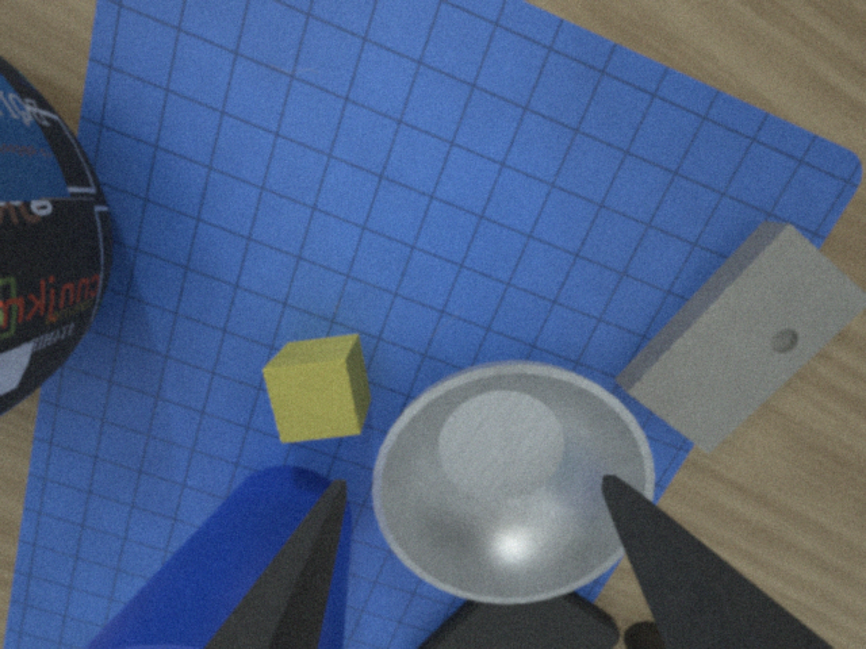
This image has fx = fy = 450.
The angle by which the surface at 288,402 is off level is 0°.
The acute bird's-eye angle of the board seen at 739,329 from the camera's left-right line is 53°.
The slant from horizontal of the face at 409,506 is 60°.
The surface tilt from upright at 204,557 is 8°.
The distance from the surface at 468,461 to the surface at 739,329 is 113 mm.
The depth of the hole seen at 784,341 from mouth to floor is 3 mm.
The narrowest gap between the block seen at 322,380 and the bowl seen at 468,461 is 9 mm.
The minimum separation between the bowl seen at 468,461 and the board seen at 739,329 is 11 mm.
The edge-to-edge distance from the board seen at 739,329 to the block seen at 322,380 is 98 mm.
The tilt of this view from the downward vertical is 17°.
